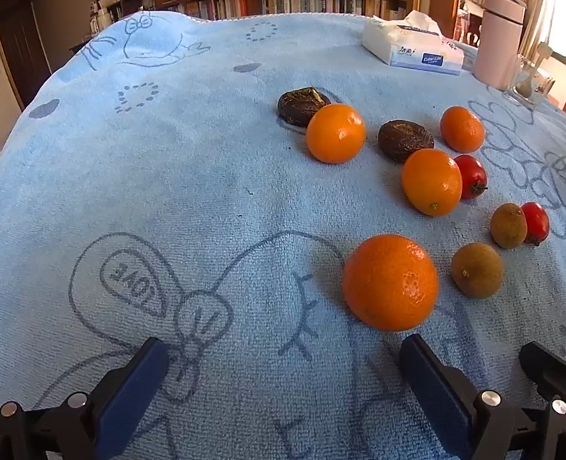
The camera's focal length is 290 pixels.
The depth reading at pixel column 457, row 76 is 12.3 inches.
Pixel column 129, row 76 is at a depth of 10.5 inches.
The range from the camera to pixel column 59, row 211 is 6.0 inches.
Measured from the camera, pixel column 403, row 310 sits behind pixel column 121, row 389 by 1.1 inches.
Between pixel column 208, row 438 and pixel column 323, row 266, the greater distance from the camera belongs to pixel column 323, row 266.
